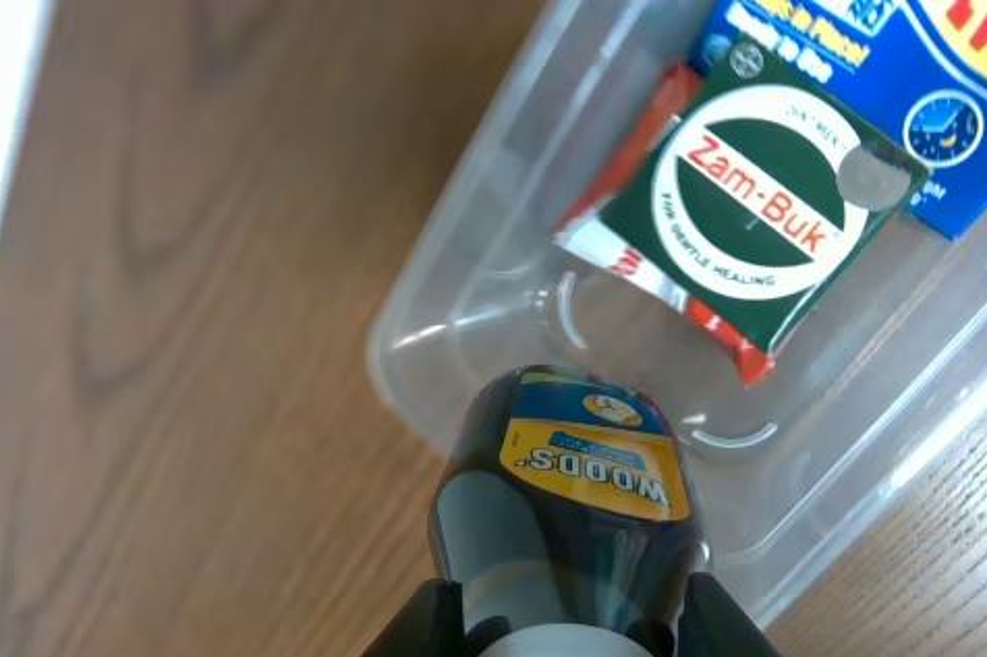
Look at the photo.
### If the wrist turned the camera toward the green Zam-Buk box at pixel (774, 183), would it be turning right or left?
right

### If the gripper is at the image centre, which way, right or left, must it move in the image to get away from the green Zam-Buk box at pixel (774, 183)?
left

